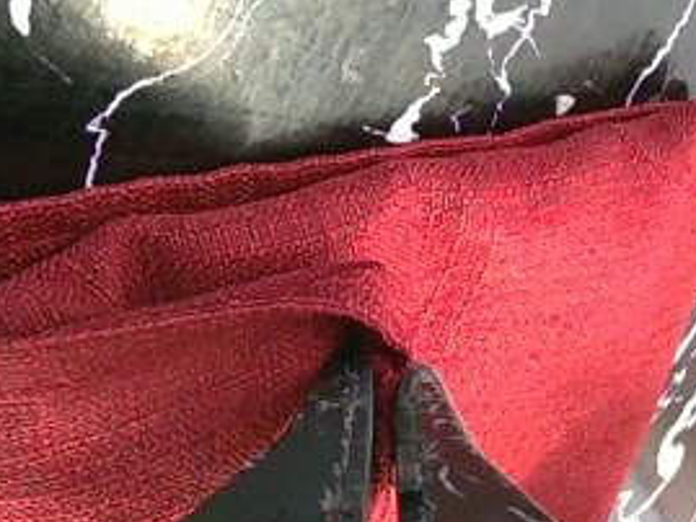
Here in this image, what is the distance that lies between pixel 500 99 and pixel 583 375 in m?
0.068

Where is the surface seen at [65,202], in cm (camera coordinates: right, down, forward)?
(-3.6, -0.8, 13.2)

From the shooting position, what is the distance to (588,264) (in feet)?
0.626

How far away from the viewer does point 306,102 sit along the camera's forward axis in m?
0.149

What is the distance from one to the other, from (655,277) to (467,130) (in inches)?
2.34

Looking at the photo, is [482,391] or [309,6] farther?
[482,391]

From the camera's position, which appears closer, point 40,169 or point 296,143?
point 40,169

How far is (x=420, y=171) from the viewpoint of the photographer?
0.161 meters

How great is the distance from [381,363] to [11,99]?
0.062 metres

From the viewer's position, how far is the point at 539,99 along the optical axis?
17.9 cm

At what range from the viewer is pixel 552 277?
18.7 cm

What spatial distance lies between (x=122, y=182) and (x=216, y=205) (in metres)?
0.014

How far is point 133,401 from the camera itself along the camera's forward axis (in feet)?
0.453

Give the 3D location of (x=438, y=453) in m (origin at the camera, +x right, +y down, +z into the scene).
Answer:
(0.009, 0.020, 0.104)

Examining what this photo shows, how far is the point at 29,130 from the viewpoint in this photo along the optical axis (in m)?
0.127

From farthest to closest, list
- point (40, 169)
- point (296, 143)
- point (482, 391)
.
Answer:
point (482, 391)
point (296, 143)
point (40, 169)

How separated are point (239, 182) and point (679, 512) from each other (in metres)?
0.286

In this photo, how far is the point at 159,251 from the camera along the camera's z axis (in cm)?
13.8

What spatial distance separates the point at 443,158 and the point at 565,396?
0.071 meters

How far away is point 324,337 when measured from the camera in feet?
0.490

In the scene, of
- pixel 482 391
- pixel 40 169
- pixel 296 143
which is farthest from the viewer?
pixel 482 391

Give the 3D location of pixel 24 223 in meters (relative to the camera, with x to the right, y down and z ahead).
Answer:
(-0.041, -0.005, 0.130)

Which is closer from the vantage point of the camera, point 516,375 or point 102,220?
point 102,220
